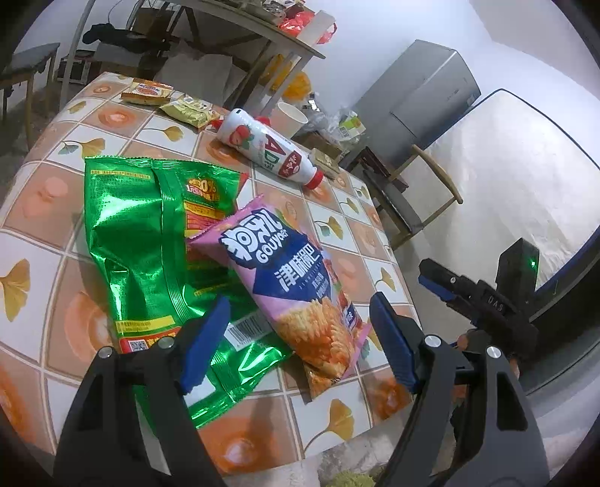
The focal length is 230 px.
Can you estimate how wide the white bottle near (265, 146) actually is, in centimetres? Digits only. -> 6.2
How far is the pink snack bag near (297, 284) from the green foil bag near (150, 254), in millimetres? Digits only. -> 121
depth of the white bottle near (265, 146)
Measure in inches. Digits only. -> 13.6
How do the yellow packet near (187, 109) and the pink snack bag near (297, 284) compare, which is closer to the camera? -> pink snack bag
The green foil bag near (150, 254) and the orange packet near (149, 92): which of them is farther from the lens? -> orange packet
